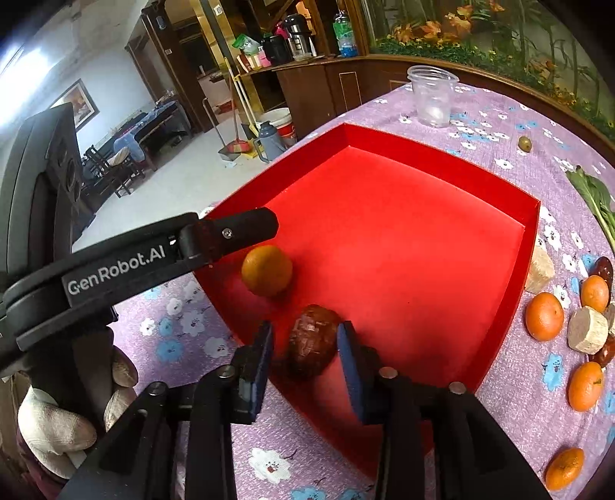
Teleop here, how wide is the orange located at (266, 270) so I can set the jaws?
Roughly 3.5 centimeters
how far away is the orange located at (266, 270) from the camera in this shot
Roughly 14.9 centimeters
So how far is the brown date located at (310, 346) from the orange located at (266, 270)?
Roughly 5.6 centimeters
